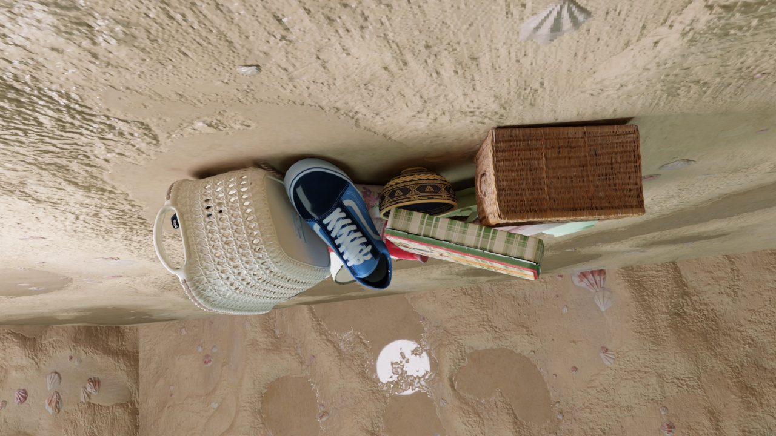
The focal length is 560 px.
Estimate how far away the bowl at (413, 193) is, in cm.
80.2
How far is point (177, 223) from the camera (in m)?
0.840
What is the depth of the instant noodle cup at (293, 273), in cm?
114.1
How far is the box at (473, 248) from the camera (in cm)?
75.0
